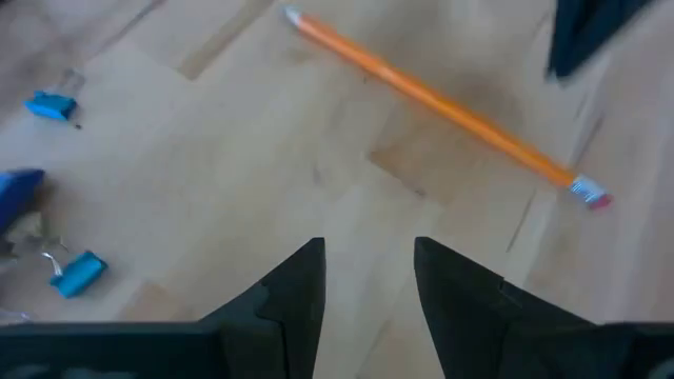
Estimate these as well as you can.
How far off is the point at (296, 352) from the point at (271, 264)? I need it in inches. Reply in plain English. The Euclidean distance from the point at (271, 264) to the point at (296, 352) measures 3 inches.
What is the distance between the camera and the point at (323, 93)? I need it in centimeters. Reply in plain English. Relative to the camera, the point at (323, 93) sits at a depth of 17 centimeters.
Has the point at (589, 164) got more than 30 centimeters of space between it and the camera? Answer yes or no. No.
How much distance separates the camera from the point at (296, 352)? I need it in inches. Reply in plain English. The point at (296, 352) appears at a camera distance of 3 inches.
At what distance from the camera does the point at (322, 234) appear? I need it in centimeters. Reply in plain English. From where the picture was taken, the point at (322, 234) is about 14 centimeters away.
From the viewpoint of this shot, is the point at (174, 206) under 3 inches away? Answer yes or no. No.
